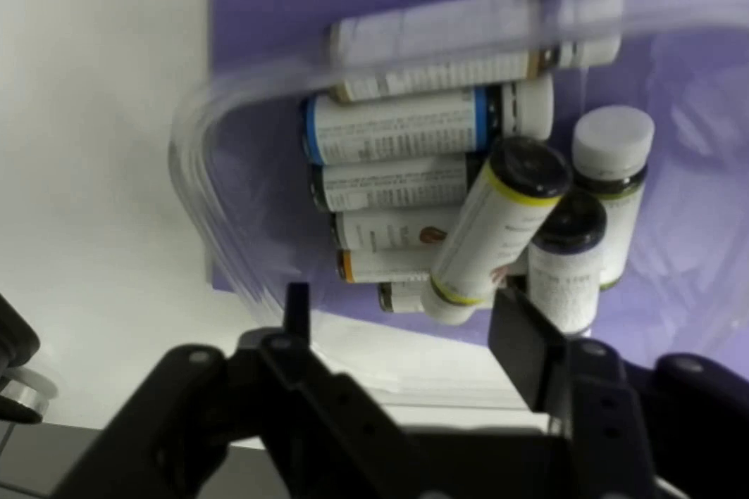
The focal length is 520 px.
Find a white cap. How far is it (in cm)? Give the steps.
Location: (615, 129)
Endpoints: (613, 105), (613, 180)
Span in the image = 180 - 105 = 75 px
Physical span ≈ 2.4 cm
Distance from the camera = focal length * physical span / span in the image = 520 * 2.4 / 75 = 16.6 cm
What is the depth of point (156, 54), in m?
0.184
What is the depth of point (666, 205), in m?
0.200
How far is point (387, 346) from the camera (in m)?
0.332
